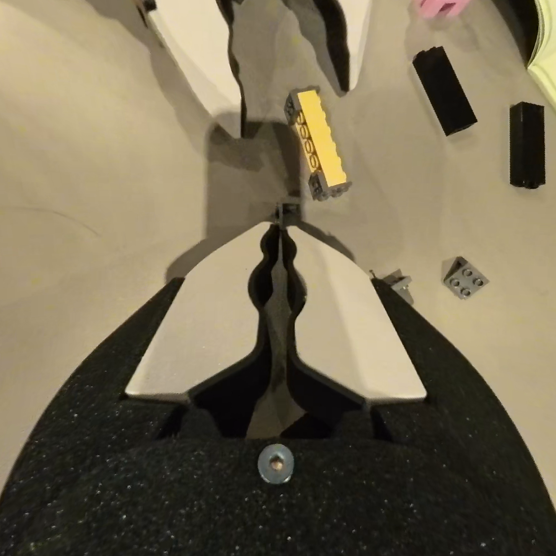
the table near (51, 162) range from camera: 139 mm
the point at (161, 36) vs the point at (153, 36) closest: the point at (161, 36)
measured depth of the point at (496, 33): 180 mm
